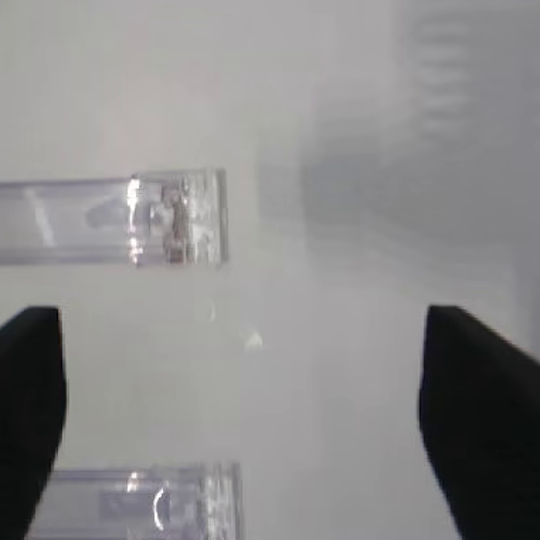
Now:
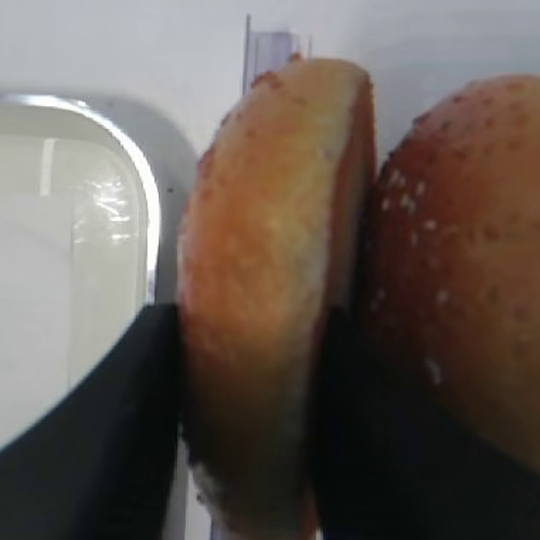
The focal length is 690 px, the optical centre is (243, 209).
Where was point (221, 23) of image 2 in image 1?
out of view
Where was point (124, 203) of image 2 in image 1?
out of view
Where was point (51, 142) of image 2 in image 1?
out of view
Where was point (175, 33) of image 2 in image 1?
out of view
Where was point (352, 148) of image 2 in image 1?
out of view
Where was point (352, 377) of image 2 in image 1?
on the gripper
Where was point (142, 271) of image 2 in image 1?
out of view
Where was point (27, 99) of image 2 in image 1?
out of view
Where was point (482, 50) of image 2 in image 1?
out of view
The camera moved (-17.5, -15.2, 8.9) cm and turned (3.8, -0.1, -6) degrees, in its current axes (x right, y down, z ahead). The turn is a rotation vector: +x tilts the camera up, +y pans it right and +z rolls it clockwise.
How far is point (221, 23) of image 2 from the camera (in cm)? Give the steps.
In image 1: out of view, so can't triangulate
Depth by eye ≈ 19.5 cm
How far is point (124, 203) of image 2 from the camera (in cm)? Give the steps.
In image 1: out of view, so can't triangulate
Depth by eye ≈ 20.0 cm
